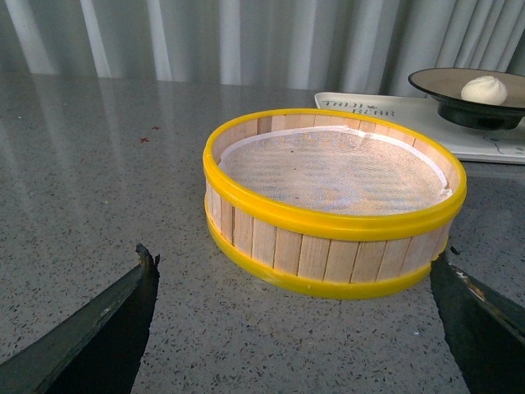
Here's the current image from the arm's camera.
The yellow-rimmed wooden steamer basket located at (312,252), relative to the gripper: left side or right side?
Right.

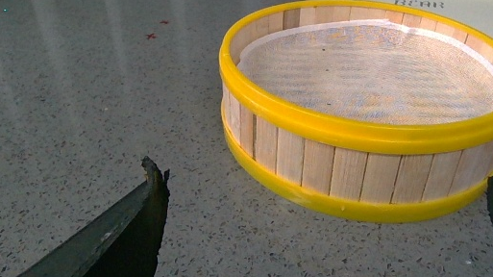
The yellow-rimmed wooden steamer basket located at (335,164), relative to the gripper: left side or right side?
Right.

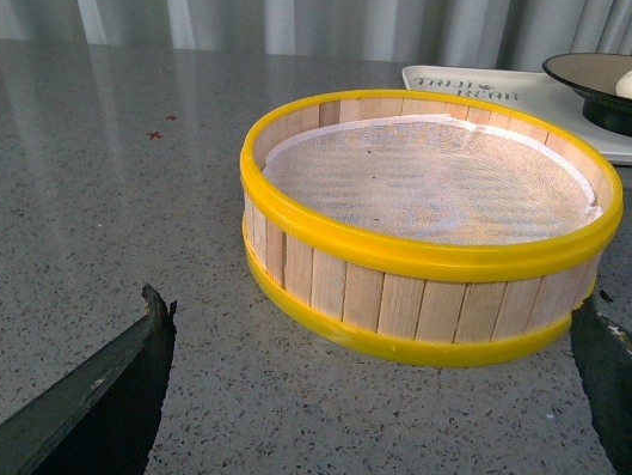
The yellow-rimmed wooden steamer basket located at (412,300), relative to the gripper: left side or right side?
Right.

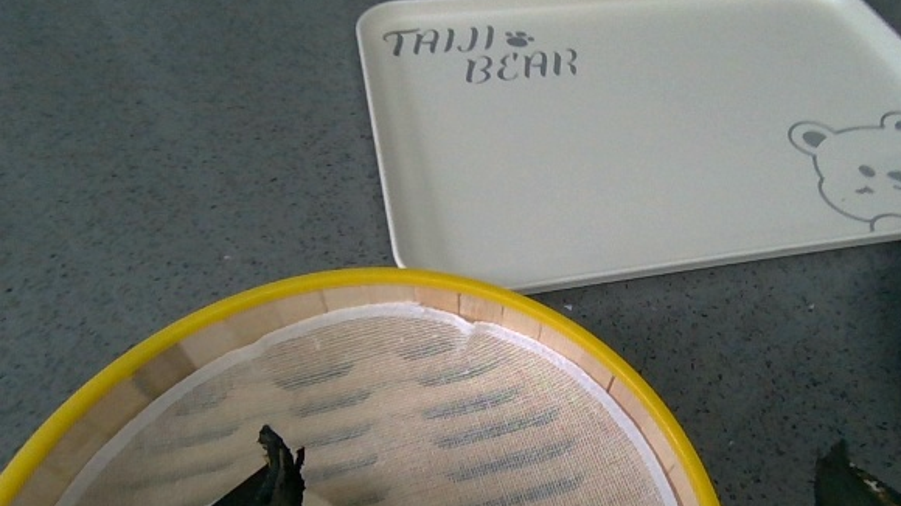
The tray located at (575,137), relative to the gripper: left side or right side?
Right.

